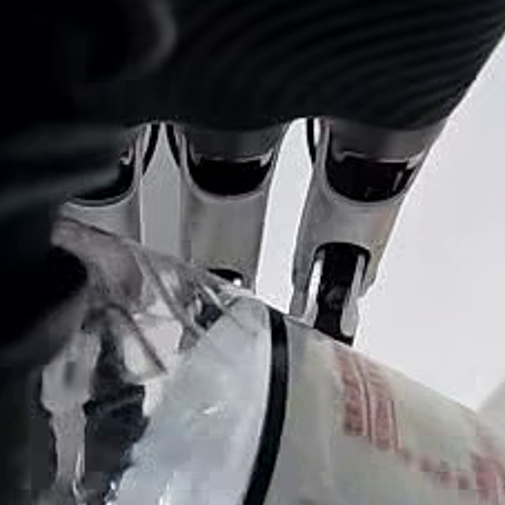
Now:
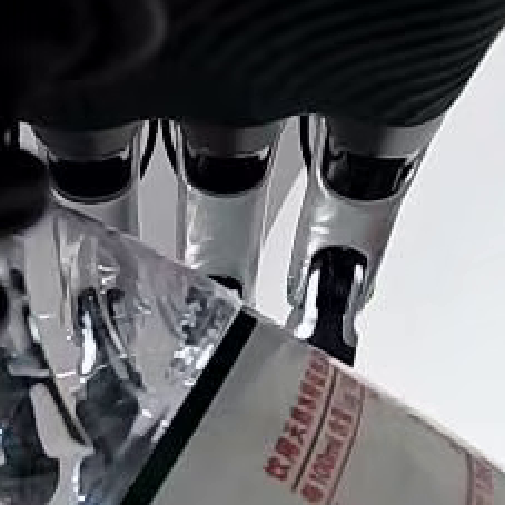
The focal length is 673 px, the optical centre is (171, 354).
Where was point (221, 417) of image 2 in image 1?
moved
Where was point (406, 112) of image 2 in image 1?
on the gripper
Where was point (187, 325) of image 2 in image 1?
moved
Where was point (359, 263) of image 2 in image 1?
on the gripper
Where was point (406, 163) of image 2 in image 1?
on the gripper
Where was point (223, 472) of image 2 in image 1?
moved
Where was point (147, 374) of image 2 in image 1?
moved
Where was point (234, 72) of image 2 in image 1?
on the gripper
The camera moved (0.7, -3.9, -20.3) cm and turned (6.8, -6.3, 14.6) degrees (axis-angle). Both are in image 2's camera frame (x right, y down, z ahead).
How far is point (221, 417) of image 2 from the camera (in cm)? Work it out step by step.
In image 1: it moved, so can't triangulate
Depth by eye ≈ 9.3 cm
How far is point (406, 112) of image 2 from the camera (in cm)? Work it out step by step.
In image 1: it moves with the camera, so can't triangulate
Depth by eye ≈ 8.9 cm
